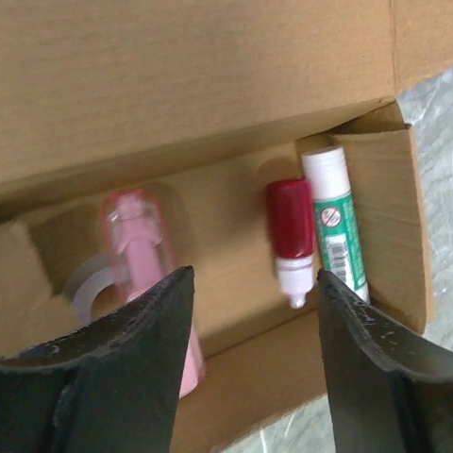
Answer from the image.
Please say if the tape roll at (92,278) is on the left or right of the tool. Looks like left.
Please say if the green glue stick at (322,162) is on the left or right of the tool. Looks like right.
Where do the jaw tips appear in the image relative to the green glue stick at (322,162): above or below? The jaw tips appear below the green glue stick at (322,162) in the image.
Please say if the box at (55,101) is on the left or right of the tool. Looks like left.
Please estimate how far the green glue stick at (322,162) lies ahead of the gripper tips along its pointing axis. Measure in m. About 0.058 m, forward only.
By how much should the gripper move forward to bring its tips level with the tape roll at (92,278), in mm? The tape roll at (92,278) is 5 mm ahead.
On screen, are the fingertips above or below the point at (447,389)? The fingertips appear above the point at (447,389) in the frame.
